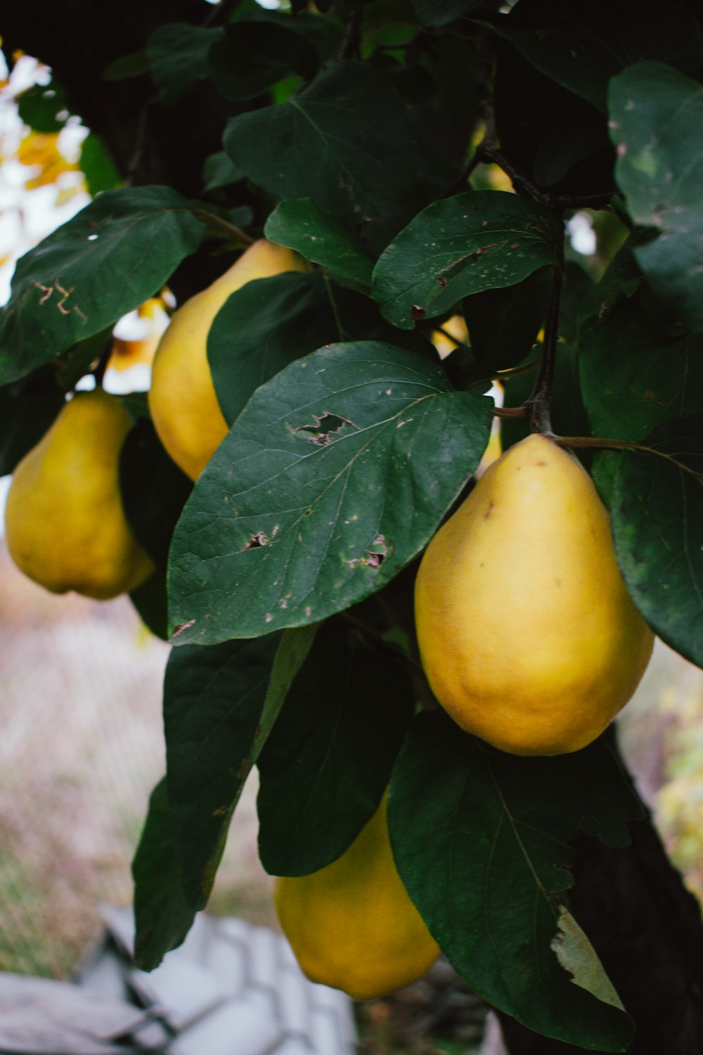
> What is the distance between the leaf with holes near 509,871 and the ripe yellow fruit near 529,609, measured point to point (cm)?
12.8 cm.
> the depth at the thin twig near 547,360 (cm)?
45.4 cm.
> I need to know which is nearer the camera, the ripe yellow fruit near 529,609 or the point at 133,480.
The ripe yellow fruit near 529,609.
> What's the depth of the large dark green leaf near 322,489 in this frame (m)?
0.408 m.
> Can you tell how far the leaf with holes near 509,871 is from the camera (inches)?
19.1 in.
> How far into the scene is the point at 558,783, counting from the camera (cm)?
50.3 cm.
